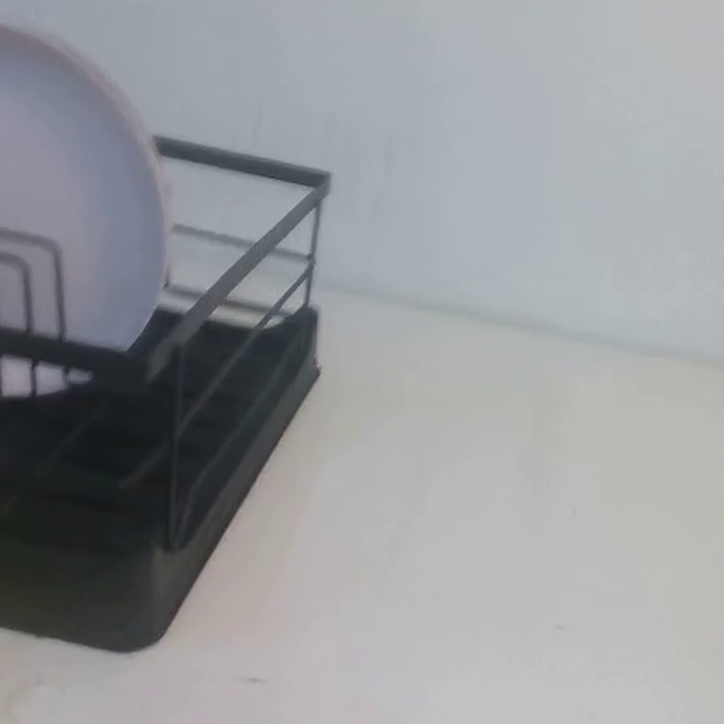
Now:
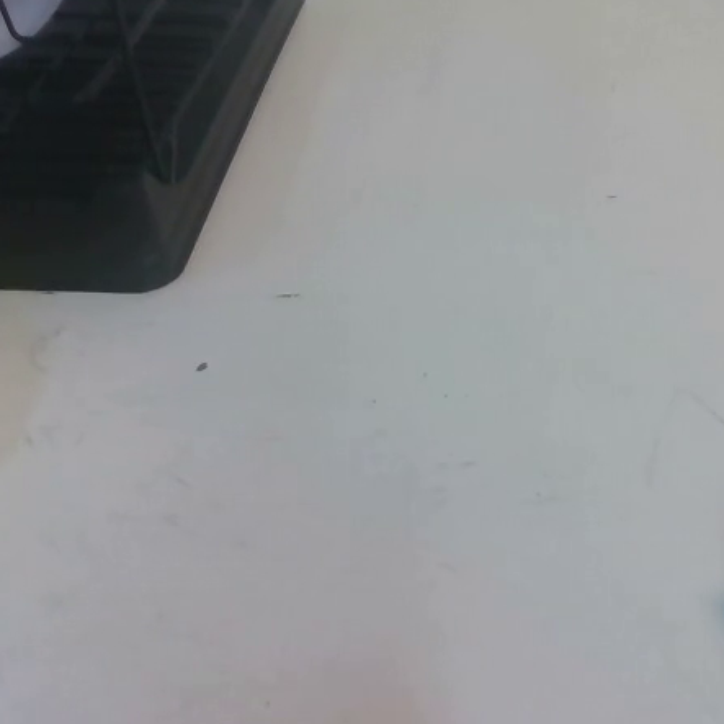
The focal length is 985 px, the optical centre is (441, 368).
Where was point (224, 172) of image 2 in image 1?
[221, 534]
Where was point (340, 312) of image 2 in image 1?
[302, 707]
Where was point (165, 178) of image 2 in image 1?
[171, 547]
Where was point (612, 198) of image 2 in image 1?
[564, 628]
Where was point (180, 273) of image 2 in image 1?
[162, 636]
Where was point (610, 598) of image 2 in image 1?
out of view
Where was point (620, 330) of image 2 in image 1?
out of view
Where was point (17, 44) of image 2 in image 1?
[66, 387]
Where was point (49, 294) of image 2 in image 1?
[37, 638]
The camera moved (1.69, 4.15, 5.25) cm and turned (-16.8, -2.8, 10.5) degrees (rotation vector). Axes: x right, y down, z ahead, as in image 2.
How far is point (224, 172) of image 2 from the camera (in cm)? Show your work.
Same point in image 1: (221, 534)
Lens distortion: small
With the camera's turn undone = (221, 534) rotated by (16.8, 2.8, -10.5) degrees = (280, 277)
Shift in y = 277 - 172 = 105 px
Pixels from centre = 277 - 368 = -91 px
Depth = (focal length * move down - pixels from centre * move ahead) / shift = (985 * 4.15 - (-91) * 5.25) / 105 = (4087.75 - (-477.75)) / 105 = 4565.5 / 105 = 43.5 cm
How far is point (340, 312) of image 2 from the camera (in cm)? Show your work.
Same point in image 1: (302, 707)
Lens distortion: small
With the camera's turn undone = (302, 707) rotated by (16.8, 2.8, -10.5) degrees = (392, 420)
Shift in y = 420 - 312 = 108 px
Pixels from centre = 420 - 368 = 52 px
Depth = (focal length * move down - pixels from centre * move ahead) / shift = (985 * 4.15 - 52 * 5.25) / 108 = (4087.75 - 273) / 108 = 3814.75 / 108 = 35.3 cm
